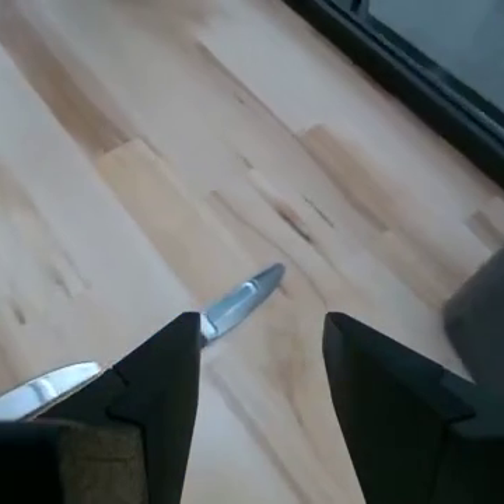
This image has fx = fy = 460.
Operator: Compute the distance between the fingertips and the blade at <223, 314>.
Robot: I estimate 14.3 cm.
